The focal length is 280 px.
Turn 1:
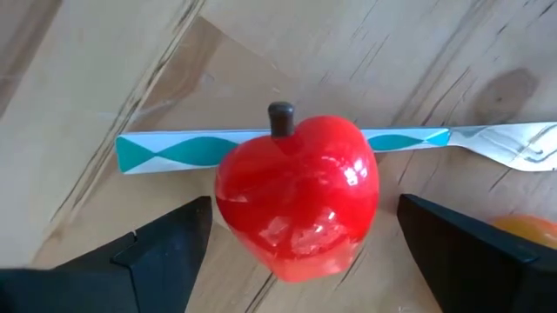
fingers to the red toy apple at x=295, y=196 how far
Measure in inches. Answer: 1.2 in
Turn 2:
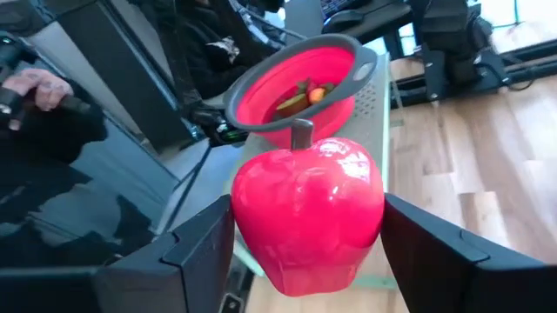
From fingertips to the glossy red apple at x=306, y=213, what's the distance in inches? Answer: 1.0 in
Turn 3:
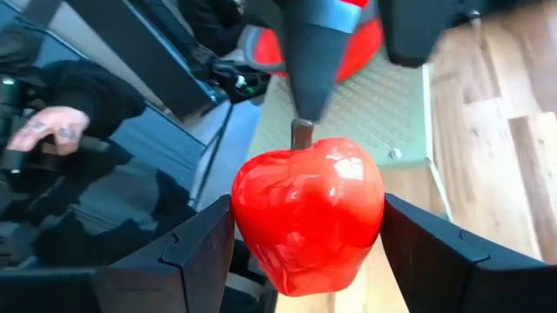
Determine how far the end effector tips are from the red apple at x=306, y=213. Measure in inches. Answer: 1.0 in
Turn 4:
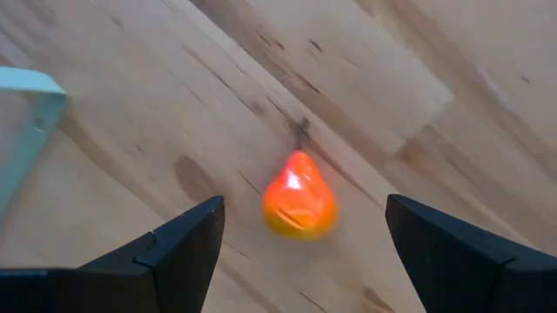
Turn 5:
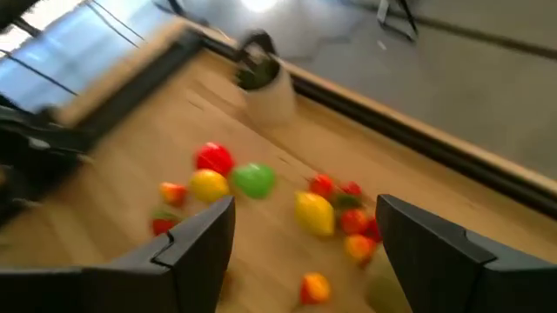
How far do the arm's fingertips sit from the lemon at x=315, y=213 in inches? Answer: 8.4 in
